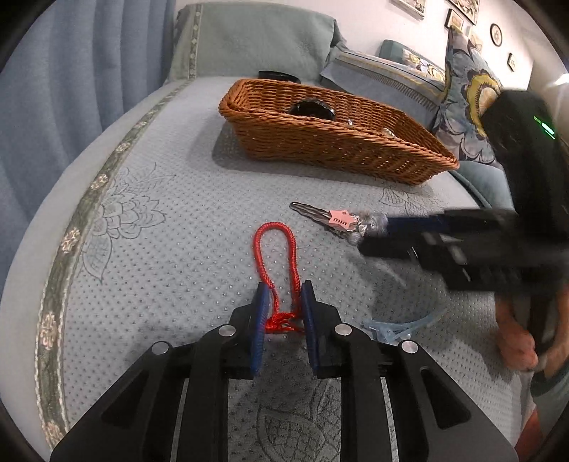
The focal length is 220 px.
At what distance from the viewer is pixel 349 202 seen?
0.655ft

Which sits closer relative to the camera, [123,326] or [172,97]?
[123,326]

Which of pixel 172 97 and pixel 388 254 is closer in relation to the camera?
pixel 388 254

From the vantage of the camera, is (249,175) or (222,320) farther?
(249,175)

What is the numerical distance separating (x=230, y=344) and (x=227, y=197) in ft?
0.439

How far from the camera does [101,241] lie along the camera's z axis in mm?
130

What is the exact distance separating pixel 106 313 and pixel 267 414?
0.112m

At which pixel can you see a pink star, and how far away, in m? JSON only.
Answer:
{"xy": [341, 219], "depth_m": 0.167}

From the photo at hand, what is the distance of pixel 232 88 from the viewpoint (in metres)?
0.214

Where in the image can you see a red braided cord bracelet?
[276,249]

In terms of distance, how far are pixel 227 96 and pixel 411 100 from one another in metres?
0.559

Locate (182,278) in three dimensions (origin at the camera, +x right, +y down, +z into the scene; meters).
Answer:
(-0.063, 0.027, 0.124)

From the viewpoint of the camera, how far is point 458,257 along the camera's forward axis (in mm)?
76

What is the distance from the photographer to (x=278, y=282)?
13.4 cm

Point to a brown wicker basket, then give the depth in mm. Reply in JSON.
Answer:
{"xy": [320, 149], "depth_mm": 206}

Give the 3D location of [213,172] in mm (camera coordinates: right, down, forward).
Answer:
(-69, -61, 200)

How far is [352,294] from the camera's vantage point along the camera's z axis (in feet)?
0.442

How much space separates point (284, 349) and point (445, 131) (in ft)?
1.833

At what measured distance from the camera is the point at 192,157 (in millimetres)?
216

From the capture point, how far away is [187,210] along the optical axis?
16.3cm
